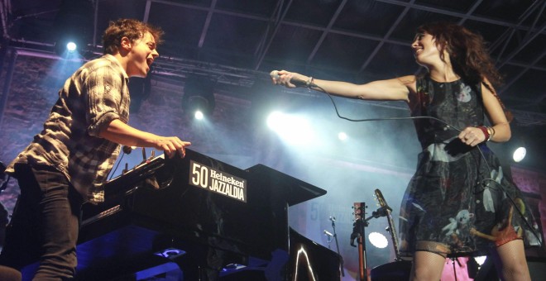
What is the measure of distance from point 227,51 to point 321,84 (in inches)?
288

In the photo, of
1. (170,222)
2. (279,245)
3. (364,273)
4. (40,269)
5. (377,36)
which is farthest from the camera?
(377,36)

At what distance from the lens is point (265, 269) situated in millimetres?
3371

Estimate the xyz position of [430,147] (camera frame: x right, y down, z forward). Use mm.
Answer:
(838, 37, 2590)

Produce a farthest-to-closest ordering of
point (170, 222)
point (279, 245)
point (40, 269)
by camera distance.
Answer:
1. point (279, 245)
2. point (170, 222)
3. point (40, 269)

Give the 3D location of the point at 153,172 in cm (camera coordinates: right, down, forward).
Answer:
(-67, 18, 275)

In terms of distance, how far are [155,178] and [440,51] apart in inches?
71.5

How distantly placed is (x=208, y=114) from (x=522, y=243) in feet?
23.8

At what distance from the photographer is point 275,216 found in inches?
131

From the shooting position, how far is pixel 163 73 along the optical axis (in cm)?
942

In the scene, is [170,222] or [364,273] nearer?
[170,222]

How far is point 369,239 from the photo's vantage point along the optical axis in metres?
9.62

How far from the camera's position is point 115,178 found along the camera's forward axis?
289cm

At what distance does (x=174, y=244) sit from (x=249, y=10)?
6.45 meters

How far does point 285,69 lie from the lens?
980cm

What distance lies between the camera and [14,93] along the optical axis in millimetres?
9492

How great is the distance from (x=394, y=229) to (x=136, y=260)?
3240 mm

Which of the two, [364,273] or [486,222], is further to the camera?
[364,273]

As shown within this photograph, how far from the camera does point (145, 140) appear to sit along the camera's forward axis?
7.63ft

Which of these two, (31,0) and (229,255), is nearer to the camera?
(229,255)

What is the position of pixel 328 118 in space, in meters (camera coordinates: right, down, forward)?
(1.27, -0.50, 11.10)

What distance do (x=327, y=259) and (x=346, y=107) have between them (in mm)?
6622

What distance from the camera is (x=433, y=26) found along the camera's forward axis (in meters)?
3.05
